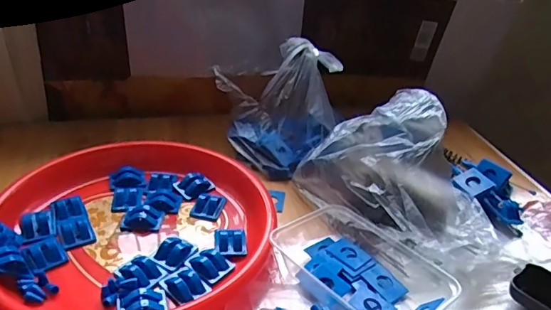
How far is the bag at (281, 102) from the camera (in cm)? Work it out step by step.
Opposite edges: (289, 38), (288, 179)
True size ≈ 19.3 cm
Apparent size = √((289 − 288)² + (179 − 38)²) = 141 px
Focal length ≈ 470 px
Depth = focal length × true size / apparent size = 470 × 19.3 / 141 = 64.3 cm
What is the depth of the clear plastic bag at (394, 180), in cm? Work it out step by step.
Opposite edges: (408, 88), (476, 252)
True size ≈ 20.8 cm
Apparent size = √((476 − 408)² + (252 − 88)²) = 178 px
Depth = focal length × true size / apparent size = 470 × 20.8 / 178 = 54.9 cm
